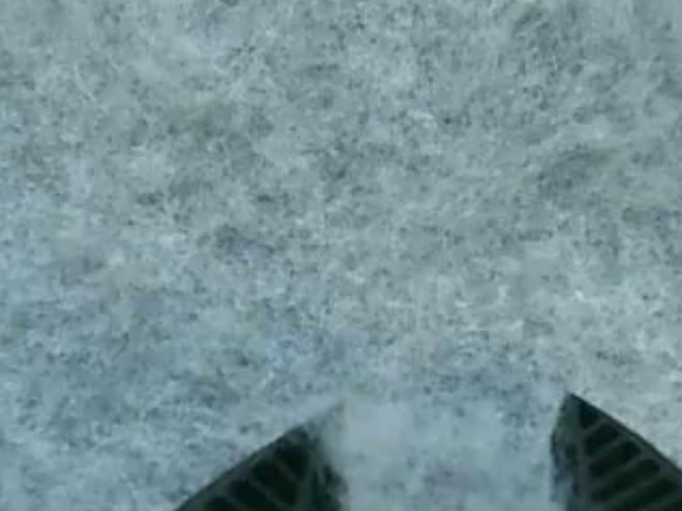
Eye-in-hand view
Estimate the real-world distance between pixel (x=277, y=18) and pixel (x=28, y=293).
52 mm

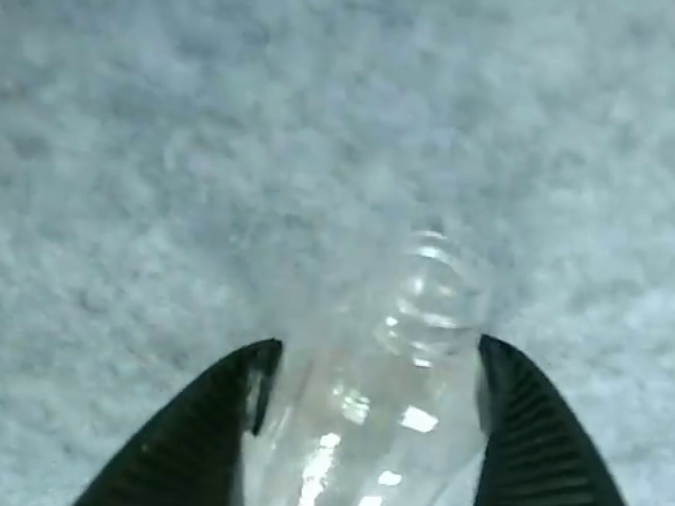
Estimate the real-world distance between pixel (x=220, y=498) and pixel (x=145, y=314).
63 mm

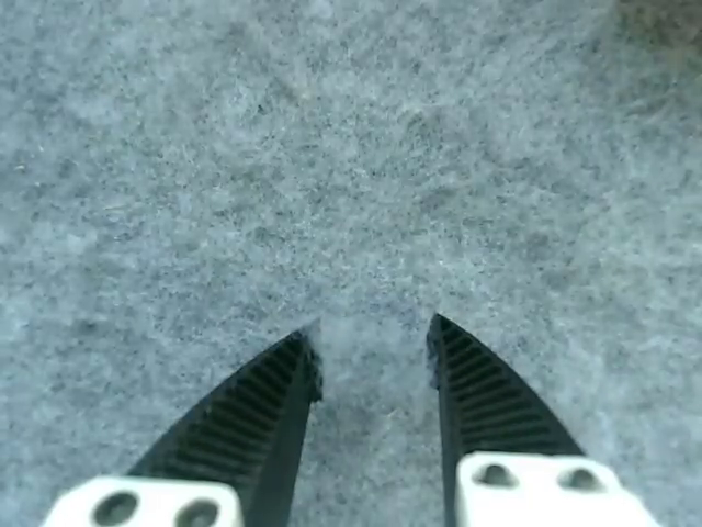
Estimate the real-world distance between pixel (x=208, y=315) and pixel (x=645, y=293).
114 mm

